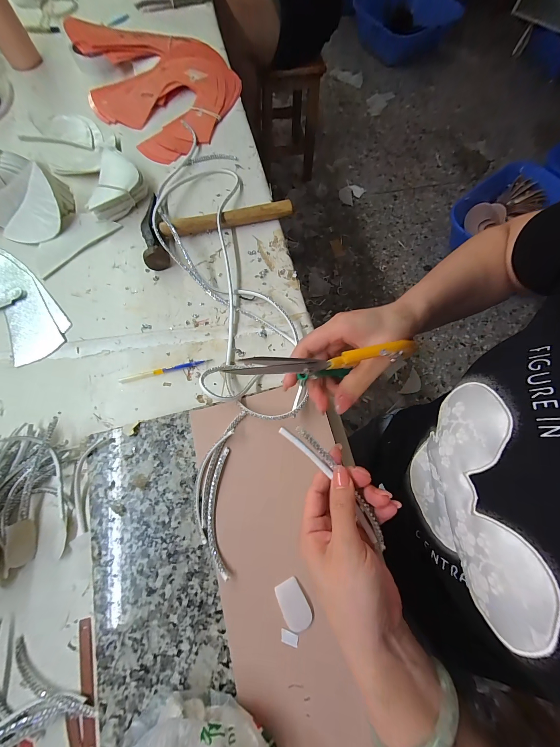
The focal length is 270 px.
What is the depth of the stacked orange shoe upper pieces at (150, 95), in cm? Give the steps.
Edges: (66, 18), (211, 139)
Real size across the line of sight ≈ 36.2 cm
Size in pixels = √((211 − 66)² + (139 − 18)²) = 189 px
Depth = focal length × real size ÷ size in pixels = 270 × 36.2 ÷ 189 = 51.7 cm
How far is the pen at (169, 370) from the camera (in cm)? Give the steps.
Edges: (118, 380), (209, 360)
Real size across the line of sight ≈ 12.5 cm
Size in pixels = √((209 − 118)² + (380 − 360)²) = 93 px
Depth = focal length × real size ÷ size in pixels = 270 × 12.5 ÷ 93 = 36.3 cm
